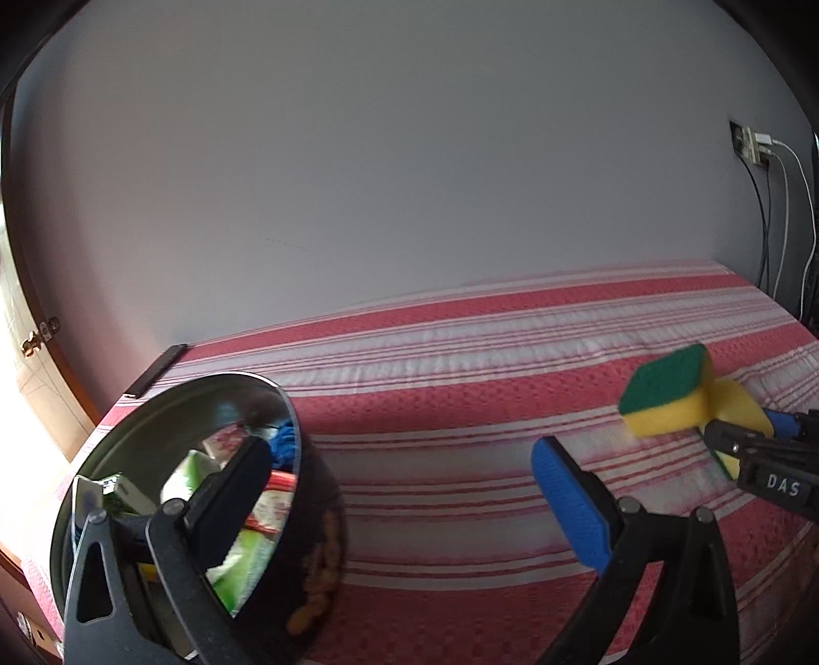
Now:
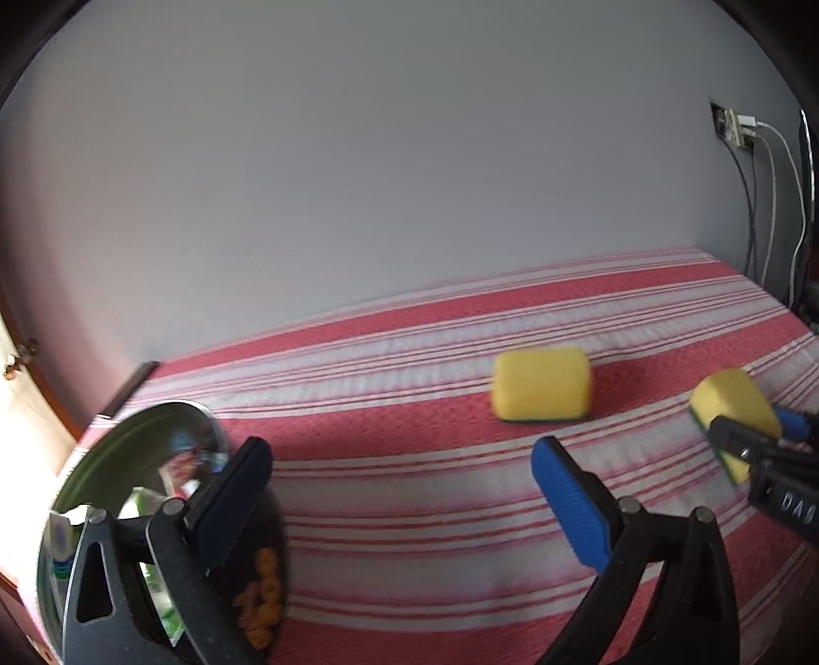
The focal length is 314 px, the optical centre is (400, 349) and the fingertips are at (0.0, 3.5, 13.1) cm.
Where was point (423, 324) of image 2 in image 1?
[464, 316]
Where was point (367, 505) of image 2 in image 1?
[425, 473]
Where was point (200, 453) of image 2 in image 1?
[245, 428]
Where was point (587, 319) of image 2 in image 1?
[614, 318]
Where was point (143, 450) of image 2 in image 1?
[179, 425]
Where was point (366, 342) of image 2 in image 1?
[410, 330]
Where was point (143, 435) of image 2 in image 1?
[180, 410]
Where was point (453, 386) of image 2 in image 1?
[498, 370]
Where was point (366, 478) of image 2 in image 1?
[422, 449]
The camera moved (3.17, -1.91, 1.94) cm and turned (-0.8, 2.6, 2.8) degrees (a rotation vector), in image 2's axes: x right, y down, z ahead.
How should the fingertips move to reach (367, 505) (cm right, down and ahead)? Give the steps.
Same point in image 1: (425, 473)
Lens distortion: too large to triangulate
Depth ≈ 17.8 cm
Right of the camera ≈ -2.0 cm
Down from the camera ≈ 9.7 cm
From the fingertips = (right, down, depth) − fingertips = (-2.0, 9.7, 17.8) − (0.0, 3.5, 13.1) = (-2.0, 6.2, 4.7) cm
If I closed now, would that point be between the fingertips? no
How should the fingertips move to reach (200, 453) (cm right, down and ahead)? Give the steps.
Same point in image 1: (245, 428)
Lens distortion: too large to triangulate
Depth ≈ 21.6 cm
Right of the camera ≈ -16.9 cm
Down from the camera ≈ 8.8 cm
From the fingertips = (right, down, depth) − fingertips = (-16.9, 8.8, 21.6) − (0.0, 3.5, 13.1) = (-16.9, 5.3, 8.5) cm
If I closed now, would that point be between the fingertips? no
